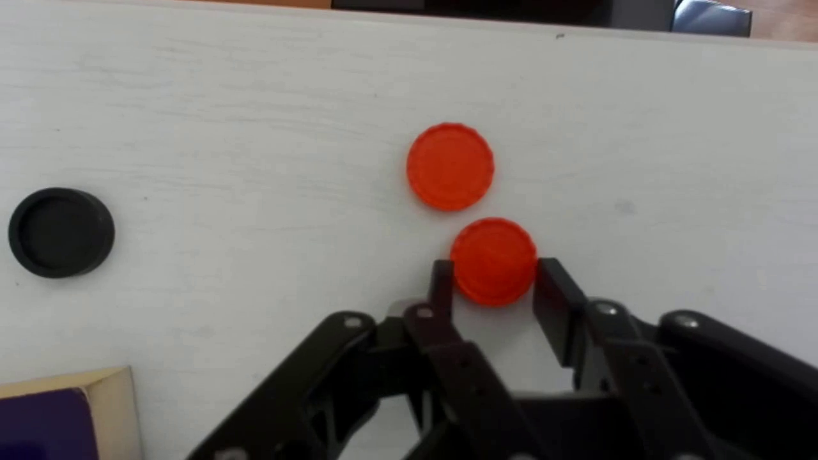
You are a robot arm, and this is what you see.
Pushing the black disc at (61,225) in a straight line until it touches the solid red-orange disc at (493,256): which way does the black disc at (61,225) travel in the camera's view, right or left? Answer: right
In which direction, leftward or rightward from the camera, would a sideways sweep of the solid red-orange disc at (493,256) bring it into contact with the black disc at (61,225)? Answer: leftward
